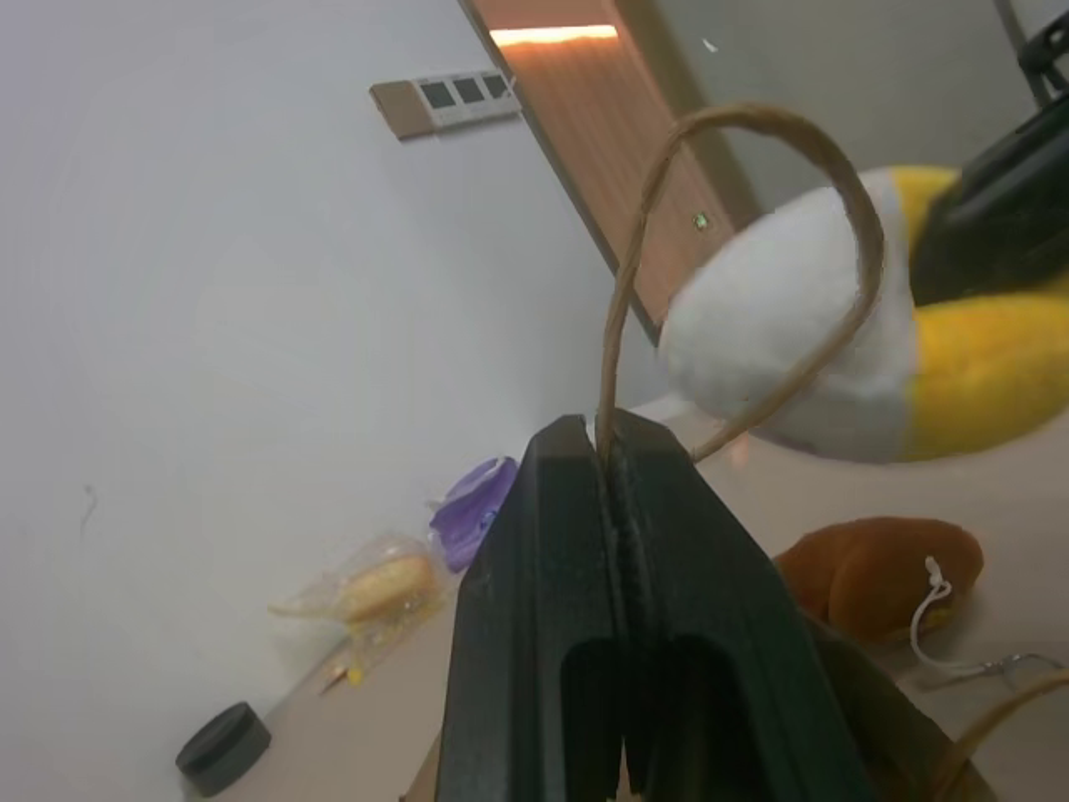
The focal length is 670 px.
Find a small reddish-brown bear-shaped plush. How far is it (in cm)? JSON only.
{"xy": [877, 570], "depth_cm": 28.5}
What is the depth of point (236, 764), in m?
0.54
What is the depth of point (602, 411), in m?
0.09
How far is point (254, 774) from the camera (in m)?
0.54
